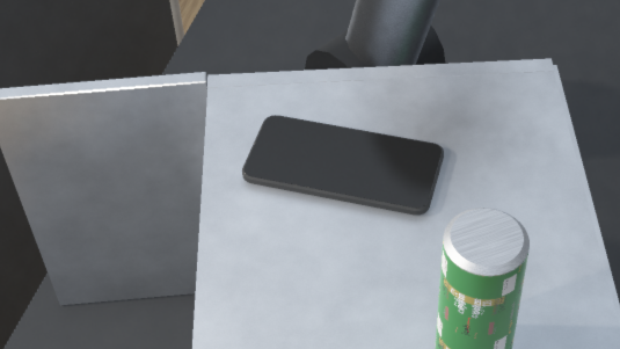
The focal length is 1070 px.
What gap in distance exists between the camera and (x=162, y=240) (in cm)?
112.2

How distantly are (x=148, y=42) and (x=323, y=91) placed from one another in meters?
0.97

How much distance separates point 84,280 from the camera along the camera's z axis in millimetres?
1162

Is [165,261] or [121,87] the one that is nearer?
[121,87]

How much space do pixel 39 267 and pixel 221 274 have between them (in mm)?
878

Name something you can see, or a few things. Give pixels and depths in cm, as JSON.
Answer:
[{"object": "can", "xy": [480, 293], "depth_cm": 65.9}, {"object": "phone", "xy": [344, 164], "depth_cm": 87.5}]

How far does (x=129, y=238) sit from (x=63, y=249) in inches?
2.79

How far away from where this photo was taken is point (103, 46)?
168.6cm

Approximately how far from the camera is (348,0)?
5.010ft

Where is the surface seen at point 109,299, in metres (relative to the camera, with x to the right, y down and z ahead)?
(-0.222, 0.138, 1.192)

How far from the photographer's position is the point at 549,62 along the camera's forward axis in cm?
95.6

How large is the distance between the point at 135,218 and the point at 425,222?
36.8 centimetres

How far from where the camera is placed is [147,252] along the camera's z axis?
1.13 metres

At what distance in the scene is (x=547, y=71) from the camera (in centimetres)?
94.8

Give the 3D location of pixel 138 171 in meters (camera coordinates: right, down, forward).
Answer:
(-0.166, -0.003, 1.040)

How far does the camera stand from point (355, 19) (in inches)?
44.00
